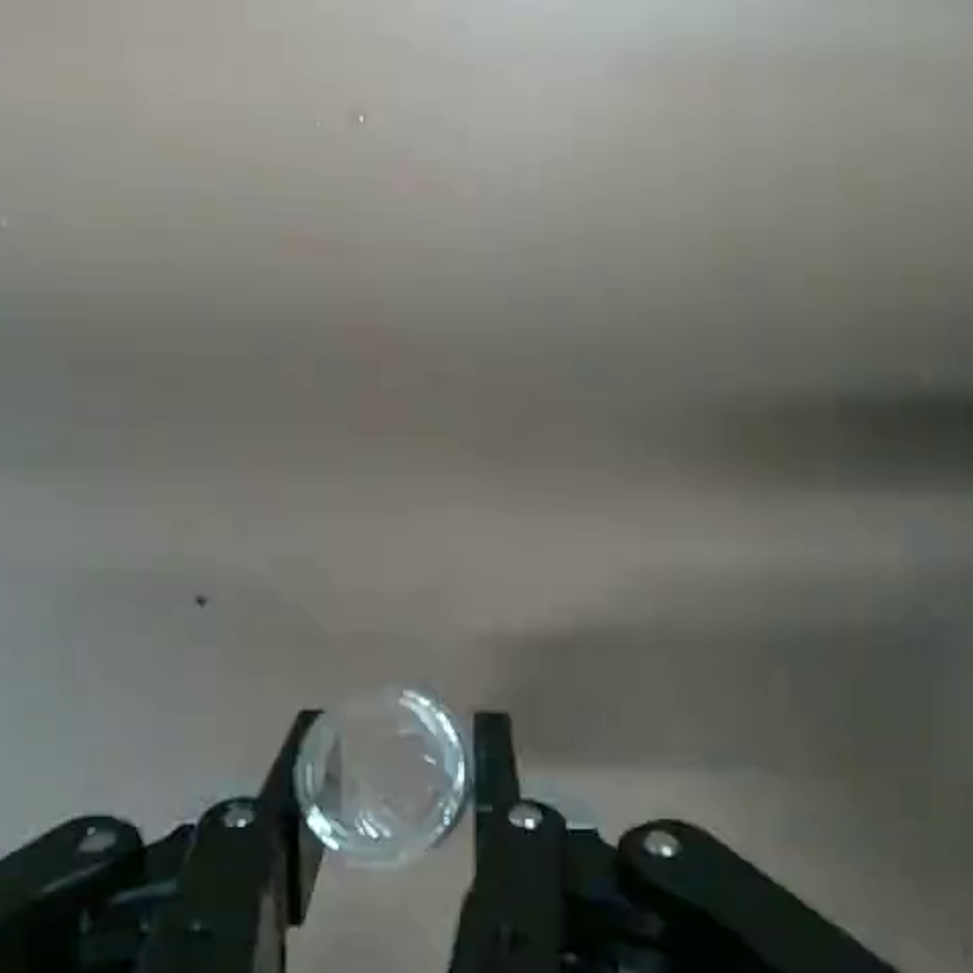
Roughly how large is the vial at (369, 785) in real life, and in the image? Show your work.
Physical size ~ 3.0 cm
Edges: (305, 815), (467, 741)
Apparent size = sqrt((467 - 305)**2 + (815 - 741)**2) = 178 px
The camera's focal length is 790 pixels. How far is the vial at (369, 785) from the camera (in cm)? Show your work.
Distance = focal length * physical size / apparent size = 790 * 3.0 / 178 = 13.3 cm
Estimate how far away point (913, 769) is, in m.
0.222
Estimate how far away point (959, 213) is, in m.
0.285
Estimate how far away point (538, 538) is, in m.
0.232
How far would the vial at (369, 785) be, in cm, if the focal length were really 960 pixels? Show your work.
Distance = focal length * physical size / apparent size = 960 * 3.0 / 178 = 16.2 cm
